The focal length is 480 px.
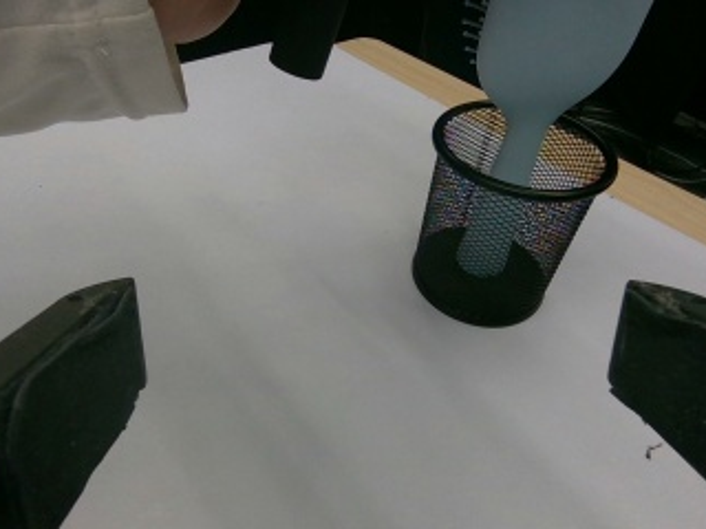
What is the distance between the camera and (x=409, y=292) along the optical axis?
0.981 feet

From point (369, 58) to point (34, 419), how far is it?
602mm

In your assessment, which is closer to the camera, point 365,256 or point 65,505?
point 65,505

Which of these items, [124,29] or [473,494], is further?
[473,494]

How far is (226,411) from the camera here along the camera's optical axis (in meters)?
0.23

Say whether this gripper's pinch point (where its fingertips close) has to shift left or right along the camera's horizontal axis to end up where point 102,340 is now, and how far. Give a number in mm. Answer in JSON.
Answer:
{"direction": "left", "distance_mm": 40}

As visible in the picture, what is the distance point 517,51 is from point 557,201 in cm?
6.6

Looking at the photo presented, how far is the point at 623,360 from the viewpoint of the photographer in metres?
0.09

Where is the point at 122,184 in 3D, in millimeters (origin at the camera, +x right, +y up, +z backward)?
(-175, 61, -354)

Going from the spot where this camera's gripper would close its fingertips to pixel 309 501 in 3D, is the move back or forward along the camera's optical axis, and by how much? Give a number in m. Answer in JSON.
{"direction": "forward", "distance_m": 0.095}

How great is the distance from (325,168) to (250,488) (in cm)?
25.1

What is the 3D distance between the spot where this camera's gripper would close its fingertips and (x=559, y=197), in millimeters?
137

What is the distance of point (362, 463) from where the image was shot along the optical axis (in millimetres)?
221

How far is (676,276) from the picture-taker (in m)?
0.32

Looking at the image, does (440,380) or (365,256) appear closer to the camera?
(440,380)

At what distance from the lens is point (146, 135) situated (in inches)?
15.84

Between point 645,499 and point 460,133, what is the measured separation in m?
0.20

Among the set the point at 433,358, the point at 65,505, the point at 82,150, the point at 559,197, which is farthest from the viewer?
the point at 82,150

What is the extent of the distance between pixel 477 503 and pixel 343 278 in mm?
145

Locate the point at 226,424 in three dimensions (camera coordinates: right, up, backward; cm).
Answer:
(-6.2, -7.8, -23.0)

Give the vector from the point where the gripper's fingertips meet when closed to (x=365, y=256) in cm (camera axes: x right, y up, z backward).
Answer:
(0.4, 1.2, -20.6)

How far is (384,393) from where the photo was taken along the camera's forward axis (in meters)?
0.25

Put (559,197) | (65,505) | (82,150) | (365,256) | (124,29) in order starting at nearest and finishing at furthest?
(65,505) → (124,29) → (559,197) → (365,256) → (82,150)

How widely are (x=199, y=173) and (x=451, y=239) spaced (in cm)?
21.5

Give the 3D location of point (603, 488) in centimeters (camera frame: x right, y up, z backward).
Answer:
(11.4, -10.2, -22.2)

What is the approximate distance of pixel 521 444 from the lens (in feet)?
0.77

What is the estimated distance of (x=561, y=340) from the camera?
0.920ft
